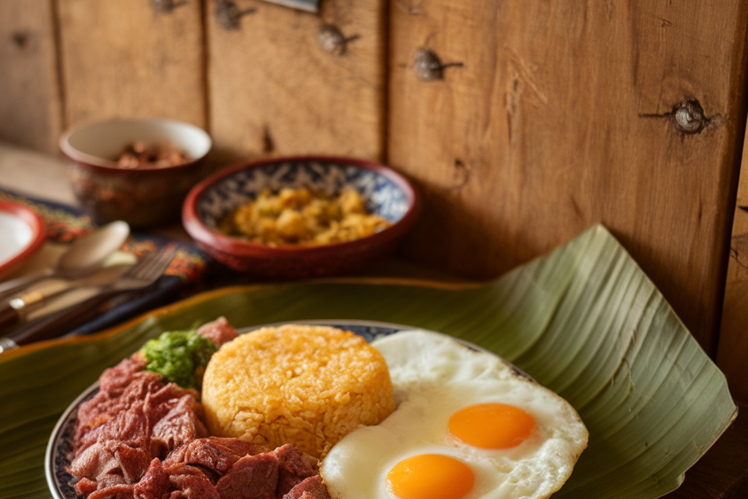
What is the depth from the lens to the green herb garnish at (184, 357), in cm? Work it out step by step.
Edge pixels: (142, 348), (203, 374)
Physical size parallel to the image plane ≈ 3.8 cm
Size in pixels = sqrt((203 - 142)^2 + (374 - 348)^2) = 66 px
Focal length ≈ 1500 px
Distance = focal length * physical size / size in pixels = 1500 * 3.8 / 66 = 86.4 cm
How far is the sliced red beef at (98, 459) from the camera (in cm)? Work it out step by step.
Edge pixels: (68, 468), (119, 464)
Physical size parallel to the image plane ≈ 2.7 cm
Size in pixels = sqrt((119 - 68)^2 + (468 - 464)^2) = 51 px
Distance = focal length * physical size / size in pixels = 1500 * 2.7 / 51 = 79.4 cm
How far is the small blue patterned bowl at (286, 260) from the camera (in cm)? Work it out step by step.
Edge pixels: (182, 212), (418, 212)
Physical size parallel to the image plane ≈ 15.5 cm
Size in pixels = 418 - 182 = 236 px
Distance = focal length * physical size / size in pixels = 1500 * 15.5 / 236 = 98.5 cm
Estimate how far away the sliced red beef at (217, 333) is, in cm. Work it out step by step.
Edge pixels: (198, 333), (226, 318)
Physical size parallel to the image plane ≈ 1.9 cm
Size in pixels = sqrt((226 - 198)^2 + (333 - 318)^2) = 32 px
Distance = focal length * physical size / size in pixels = 1500 * 1.9 / 32 = 89.1 cm
